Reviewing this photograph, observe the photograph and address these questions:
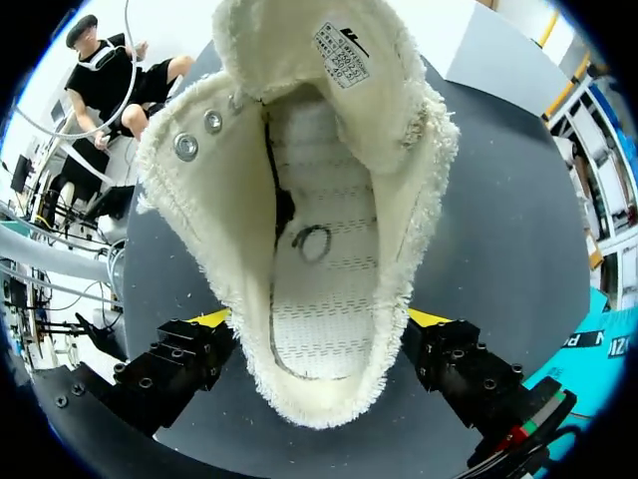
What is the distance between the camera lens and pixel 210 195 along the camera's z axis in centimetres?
7.5

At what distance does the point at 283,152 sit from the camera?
14.9 centimetres

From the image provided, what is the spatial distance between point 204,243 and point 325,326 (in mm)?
81

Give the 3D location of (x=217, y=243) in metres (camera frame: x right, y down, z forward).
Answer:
(-0.040, 0.003, 0.074)

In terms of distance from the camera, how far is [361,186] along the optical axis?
0.461ft

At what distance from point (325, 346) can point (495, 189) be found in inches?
7.97

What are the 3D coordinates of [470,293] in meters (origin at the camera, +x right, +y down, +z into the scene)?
(0.113, 0.043, 0.126)

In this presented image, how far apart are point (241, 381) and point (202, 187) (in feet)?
0.421

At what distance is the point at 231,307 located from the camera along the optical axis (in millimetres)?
75

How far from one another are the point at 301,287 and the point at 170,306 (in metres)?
0.108

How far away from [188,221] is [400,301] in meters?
0.079

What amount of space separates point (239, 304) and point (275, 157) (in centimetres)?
11.2

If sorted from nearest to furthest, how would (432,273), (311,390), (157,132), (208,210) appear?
(157,132)
(208,210)
(311,390)
(432,273)

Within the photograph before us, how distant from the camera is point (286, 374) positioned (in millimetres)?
105

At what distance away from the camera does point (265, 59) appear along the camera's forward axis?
0.219 feet

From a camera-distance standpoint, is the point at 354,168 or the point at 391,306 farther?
the point at 354,168

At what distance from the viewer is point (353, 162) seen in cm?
14.6

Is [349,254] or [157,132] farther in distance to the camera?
[349,254]

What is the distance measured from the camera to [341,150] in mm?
149

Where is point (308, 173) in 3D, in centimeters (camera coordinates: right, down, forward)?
(-0.9, -4.5, 14.4)

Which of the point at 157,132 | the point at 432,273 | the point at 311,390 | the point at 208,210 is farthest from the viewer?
the point at 432,273

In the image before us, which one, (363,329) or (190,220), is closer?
(190,220)

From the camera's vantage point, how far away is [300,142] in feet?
0.498
